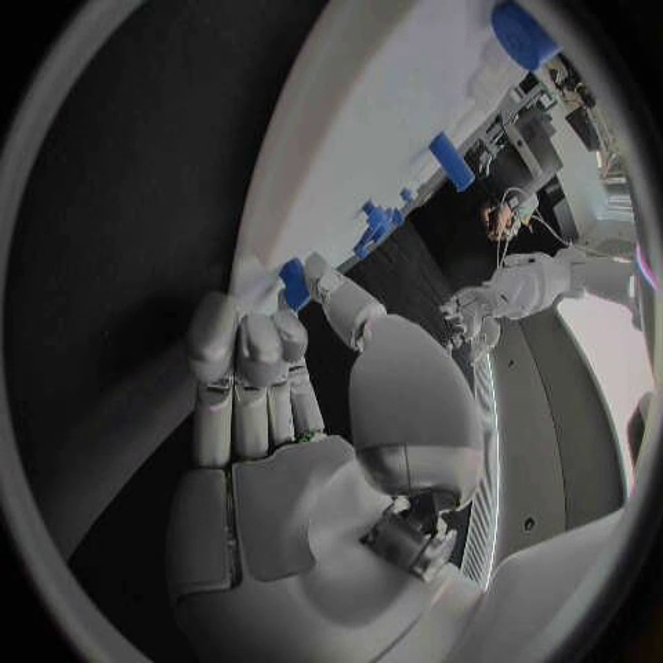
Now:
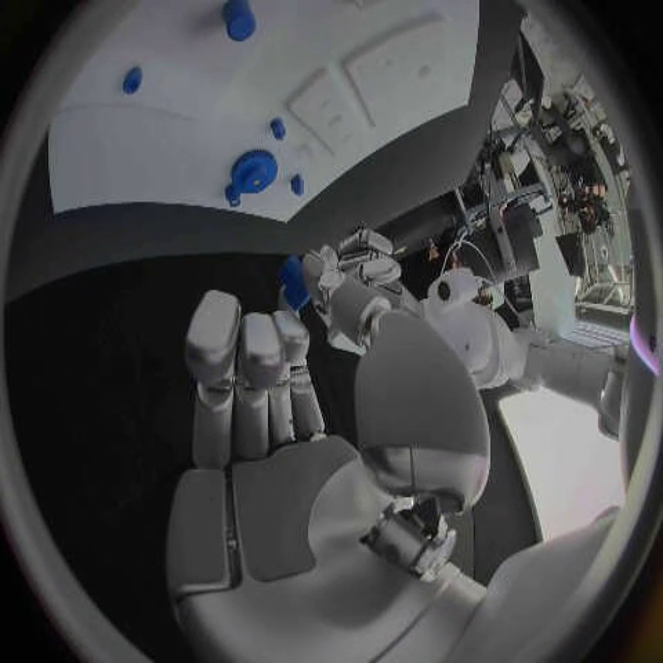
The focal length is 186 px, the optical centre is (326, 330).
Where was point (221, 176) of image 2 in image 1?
[357, 242]
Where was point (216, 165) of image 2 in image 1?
[358, 238]
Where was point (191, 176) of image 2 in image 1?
[341, 255]
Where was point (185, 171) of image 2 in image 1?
[339, 255]
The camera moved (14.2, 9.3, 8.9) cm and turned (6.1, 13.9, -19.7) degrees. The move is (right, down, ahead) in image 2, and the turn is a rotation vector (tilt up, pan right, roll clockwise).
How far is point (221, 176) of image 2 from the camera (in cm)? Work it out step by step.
Same point in image 1: (357, 242)
Lens distortion: too large to triangulate
Depth by eye ≈ 18.2 cm
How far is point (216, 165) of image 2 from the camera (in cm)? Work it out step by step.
Same point in image 1: (358, 238)
Lens distortion: too large to triangulate
Depth by eye ≈ 16.2 cm
